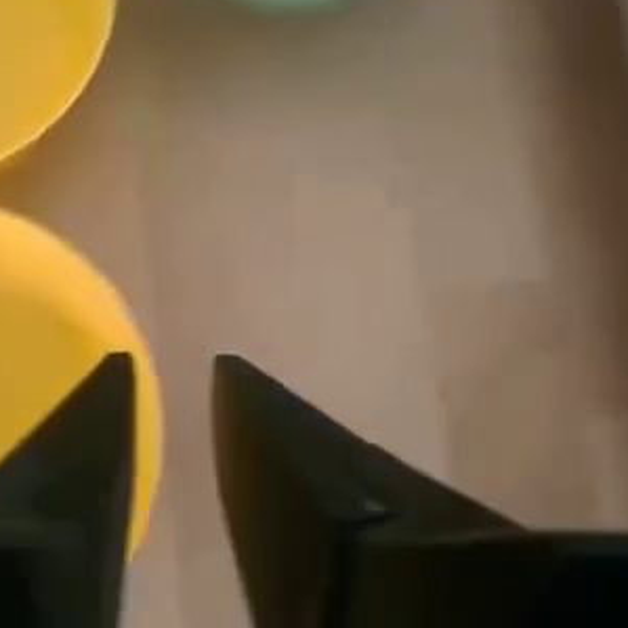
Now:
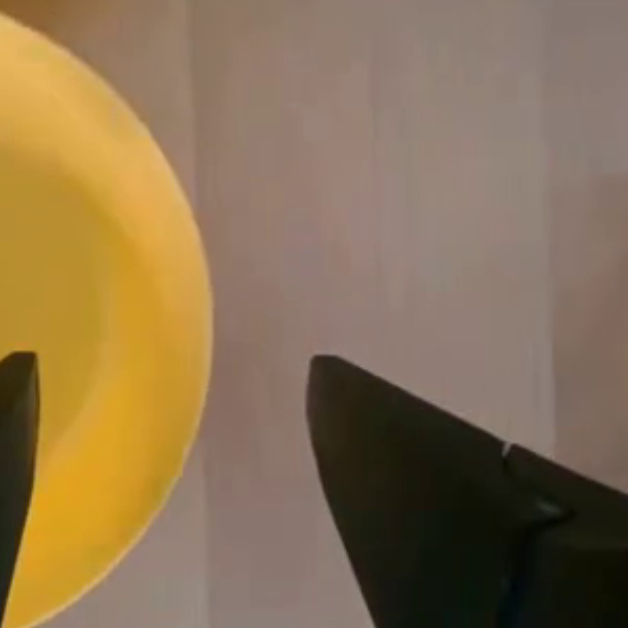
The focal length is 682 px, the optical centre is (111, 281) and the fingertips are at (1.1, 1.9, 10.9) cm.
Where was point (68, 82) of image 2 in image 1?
[49, 249]
